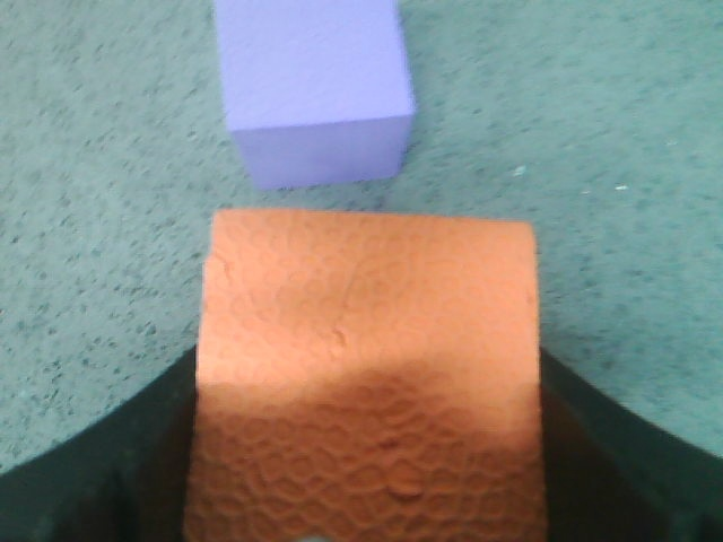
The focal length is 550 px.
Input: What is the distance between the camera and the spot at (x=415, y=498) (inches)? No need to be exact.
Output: Roughly 3 in from the viewpoint.
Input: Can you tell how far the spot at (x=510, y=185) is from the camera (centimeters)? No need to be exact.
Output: Somewhere near 24 cm.
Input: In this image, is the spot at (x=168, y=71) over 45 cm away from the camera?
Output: No
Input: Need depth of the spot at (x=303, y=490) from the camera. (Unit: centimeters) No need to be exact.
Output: Looks like 9 cm.
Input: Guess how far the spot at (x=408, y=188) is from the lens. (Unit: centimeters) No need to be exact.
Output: It's about 24 cm away.
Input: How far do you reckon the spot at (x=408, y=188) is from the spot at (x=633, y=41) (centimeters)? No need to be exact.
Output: Approximately 13 cm.
